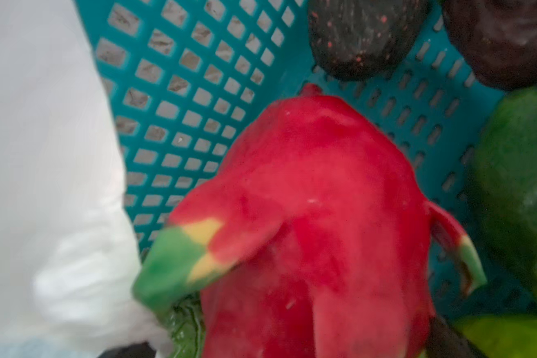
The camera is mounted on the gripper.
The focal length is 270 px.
Q: If this image were split down the middle into two tiles, which tile would lack the dark fruit at (368, 5), left or right?
A: left
Q: Moving your eyes upward from the bottom of the picture, which do you hit first: the red fruit at (309, 209) or the dark fruit at (368, 5)?
A: the red fruit
